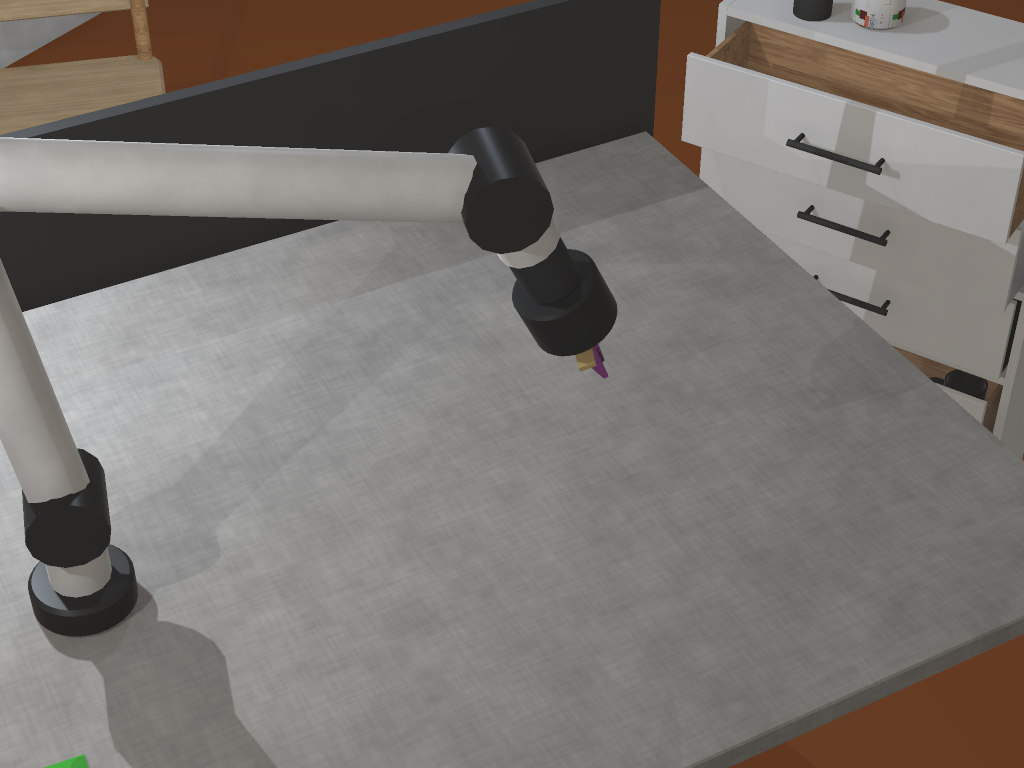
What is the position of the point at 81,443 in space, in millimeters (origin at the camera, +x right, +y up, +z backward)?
(-456, -63, -1884)

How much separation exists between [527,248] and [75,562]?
0.505m

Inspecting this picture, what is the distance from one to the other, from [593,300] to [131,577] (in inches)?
20.26

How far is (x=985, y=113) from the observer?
2.702 metres

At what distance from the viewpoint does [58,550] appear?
5.260 feet

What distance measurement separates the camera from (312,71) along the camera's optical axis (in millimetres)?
2069

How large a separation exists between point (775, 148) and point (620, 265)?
2.191 ft

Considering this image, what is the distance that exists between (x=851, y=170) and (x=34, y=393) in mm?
1495

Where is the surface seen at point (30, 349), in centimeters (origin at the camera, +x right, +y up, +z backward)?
(-40.5, 2.9, -149.7)

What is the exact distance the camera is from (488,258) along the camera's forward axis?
214.7 centimetres

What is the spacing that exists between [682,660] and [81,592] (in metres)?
0.563

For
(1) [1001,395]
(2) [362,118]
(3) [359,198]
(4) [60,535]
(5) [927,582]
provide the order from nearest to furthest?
1. (3) [359,198]
2. (4) [60,535]
3. (5) [927,582]
4. (2) [362,118]
5. (1) [1001,395]

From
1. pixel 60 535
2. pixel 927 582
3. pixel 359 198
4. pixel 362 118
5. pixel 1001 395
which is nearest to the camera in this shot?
pixel 359 198

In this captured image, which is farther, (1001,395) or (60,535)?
(1001,395)

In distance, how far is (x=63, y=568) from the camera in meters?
1.638

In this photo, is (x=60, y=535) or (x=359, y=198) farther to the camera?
(x=60, y=535)

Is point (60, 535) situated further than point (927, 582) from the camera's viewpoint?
No

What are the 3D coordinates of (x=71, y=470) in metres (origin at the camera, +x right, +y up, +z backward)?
(-0.391, -0.077, -1.578)

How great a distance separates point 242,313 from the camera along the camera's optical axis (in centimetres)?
206.1

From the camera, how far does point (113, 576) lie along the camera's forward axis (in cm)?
168.2

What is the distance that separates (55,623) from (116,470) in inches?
9.24

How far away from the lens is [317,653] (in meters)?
1.653

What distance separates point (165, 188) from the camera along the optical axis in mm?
1406
